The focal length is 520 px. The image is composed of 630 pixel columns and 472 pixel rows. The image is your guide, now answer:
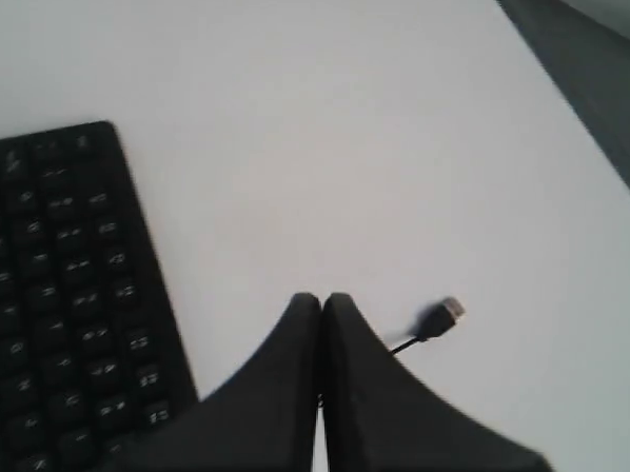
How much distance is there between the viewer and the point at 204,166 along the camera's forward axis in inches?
13.05

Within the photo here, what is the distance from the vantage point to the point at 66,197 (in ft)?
0.951

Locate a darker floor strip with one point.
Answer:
(589,66)

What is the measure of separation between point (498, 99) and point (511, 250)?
0.127 meters

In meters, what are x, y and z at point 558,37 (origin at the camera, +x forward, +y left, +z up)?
(0.452, -0.214, 0.174)

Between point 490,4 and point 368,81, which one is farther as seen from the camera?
point 490,4

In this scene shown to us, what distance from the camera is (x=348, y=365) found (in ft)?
0.274

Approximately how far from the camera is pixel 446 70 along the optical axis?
408 mm

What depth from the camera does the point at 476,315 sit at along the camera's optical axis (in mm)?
343

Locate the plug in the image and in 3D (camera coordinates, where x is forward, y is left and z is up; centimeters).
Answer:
[443,319], at (33.1, -8.1, -5.3)

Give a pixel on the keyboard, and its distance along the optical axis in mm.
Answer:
(64, 297), 271 mm

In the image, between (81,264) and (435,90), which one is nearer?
(81,264)

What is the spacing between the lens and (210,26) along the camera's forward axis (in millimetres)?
368

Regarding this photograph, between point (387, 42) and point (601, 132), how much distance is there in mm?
192

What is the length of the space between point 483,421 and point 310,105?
0.766 feet

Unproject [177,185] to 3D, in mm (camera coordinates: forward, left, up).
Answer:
(324, 86, 31)

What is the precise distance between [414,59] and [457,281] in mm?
179

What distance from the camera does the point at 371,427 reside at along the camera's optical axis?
64 mm

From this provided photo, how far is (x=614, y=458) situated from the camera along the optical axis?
33.7 cm
